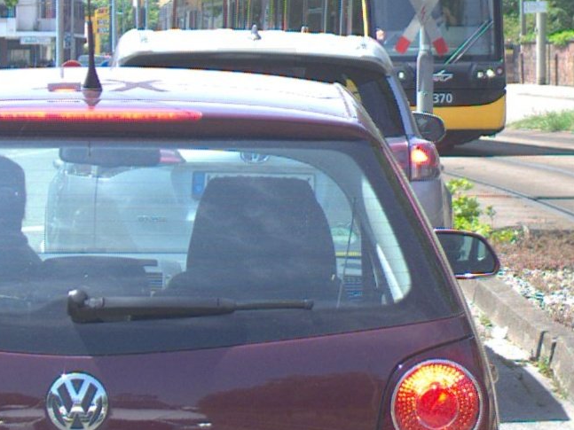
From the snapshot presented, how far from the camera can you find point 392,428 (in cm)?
525

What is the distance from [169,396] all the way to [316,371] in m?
0.27

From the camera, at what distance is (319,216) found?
6.48m

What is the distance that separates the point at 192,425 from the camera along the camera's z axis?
5.18 meters

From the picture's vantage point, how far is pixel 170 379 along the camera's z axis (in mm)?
5193

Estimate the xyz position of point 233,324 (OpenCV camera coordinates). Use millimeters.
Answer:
(-112, 229, 6374)

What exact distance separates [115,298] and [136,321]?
0.06 metres

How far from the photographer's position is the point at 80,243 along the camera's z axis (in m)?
5.16

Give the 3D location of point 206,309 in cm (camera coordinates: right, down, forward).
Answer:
(-15, 17, 556)

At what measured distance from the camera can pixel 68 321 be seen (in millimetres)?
5615

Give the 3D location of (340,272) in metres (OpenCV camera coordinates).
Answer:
(0.09, 0.10, 5.34)

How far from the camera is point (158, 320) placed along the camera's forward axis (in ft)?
18.3

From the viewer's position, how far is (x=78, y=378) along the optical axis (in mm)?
5152

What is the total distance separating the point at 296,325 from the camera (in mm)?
6484
